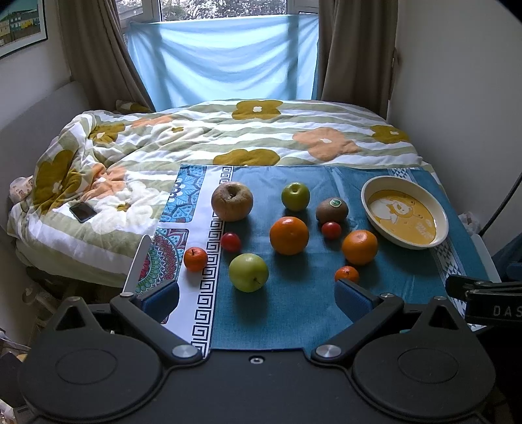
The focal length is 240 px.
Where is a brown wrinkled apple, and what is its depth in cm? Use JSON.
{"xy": [232, 205], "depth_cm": 40.4}
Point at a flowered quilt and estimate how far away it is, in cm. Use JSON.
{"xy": [228, 137], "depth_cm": 107.0}
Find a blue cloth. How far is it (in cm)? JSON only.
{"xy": [294, 310], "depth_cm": 32.8}
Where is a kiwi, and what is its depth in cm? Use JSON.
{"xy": [332, 210], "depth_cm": 41.4}
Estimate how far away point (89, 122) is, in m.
0.914
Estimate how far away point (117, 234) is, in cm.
67.0
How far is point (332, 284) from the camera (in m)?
0.353
